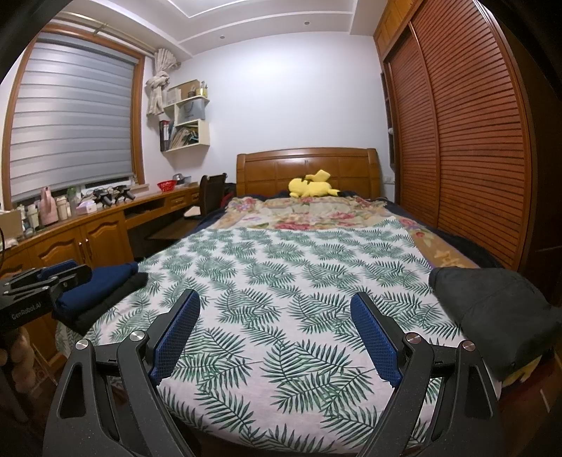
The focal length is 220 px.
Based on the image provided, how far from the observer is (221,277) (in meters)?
0.72

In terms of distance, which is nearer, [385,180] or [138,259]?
[138,259]

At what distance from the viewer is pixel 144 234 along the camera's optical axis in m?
1.56

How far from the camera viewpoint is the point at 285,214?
165.5 centimetres

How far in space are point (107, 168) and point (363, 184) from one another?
2.45 meters

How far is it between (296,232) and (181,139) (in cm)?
181.5

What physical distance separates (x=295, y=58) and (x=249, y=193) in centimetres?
164.2

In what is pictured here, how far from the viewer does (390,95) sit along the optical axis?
1.40m

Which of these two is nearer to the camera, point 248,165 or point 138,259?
point 138,259

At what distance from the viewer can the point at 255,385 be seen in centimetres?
29.3

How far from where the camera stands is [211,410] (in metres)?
0.25

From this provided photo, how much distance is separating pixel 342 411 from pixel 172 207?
1.97 m

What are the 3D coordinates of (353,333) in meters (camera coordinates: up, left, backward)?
(-0.212, -0.167, -0.405)

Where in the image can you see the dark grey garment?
(491, 313)

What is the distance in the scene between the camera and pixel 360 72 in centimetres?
171.9

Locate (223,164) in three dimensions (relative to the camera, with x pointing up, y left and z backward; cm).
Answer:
(77.9, 57.2, -229.4)

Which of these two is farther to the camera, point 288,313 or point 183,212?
point 183,212

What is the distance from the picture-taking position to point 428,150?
1.03 metres
